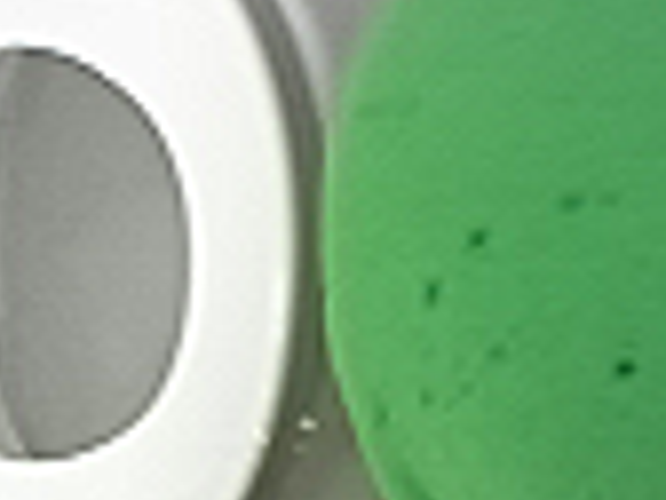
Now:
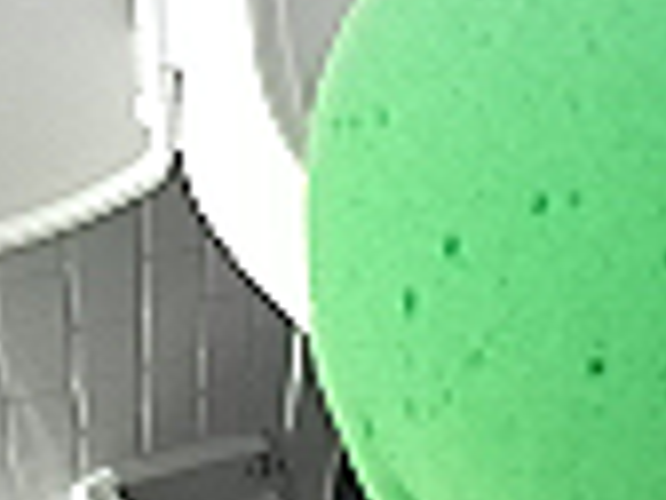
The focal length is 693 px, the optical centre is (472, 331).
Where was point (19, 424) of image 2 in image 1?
out of view
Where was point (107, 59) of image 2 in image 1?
out of view
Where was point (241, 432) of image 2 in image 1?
out of view
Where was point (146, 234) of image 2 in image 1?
out of view
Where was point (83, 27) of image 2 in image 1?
out of view
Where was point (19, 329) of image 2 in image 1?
out of view
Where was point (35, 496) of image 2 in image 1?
out of view
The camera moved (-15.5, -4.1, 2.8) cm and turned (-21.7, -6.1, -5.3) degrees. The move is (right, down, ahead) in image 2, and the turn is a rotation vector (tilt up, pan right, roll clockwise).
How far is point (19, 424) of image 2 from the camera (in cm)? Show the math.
Same point in image 1: out of view, so can't triangulate
Depth ≈ 81.4 cm
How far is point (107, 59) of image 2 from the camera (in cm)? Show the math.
Same point in image 1: out of view, so can't triangulate
Depth ≈ 42.9 cm
